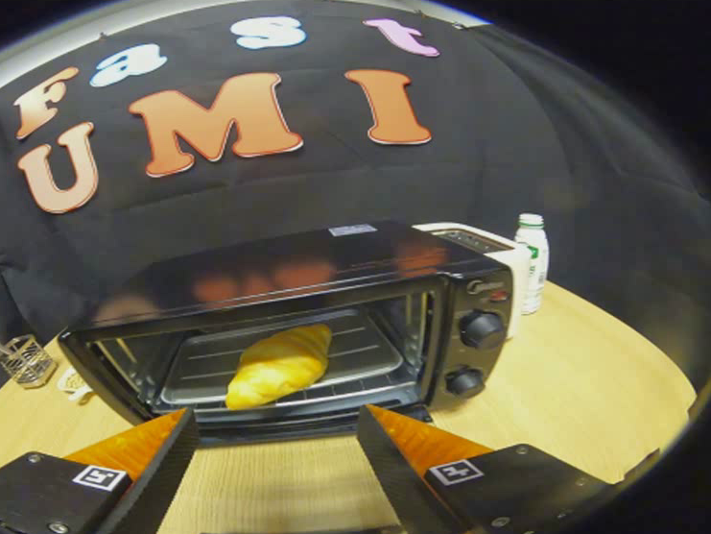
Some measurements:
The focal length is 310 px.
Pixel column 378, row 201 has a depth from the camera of 0.784 meters.
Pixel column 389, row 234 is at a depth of 0.364 meters.
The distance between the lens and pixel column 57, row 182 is 0.563 meters.
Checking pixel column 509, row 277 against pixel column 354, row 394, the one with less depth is pixel column 509, row 277.
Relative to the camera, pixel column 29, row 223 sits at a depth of 0.574 meters.
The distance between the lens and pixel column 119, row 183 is 0.627 meters.
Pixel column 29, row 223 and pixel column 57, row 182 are 0.211 meters apart.
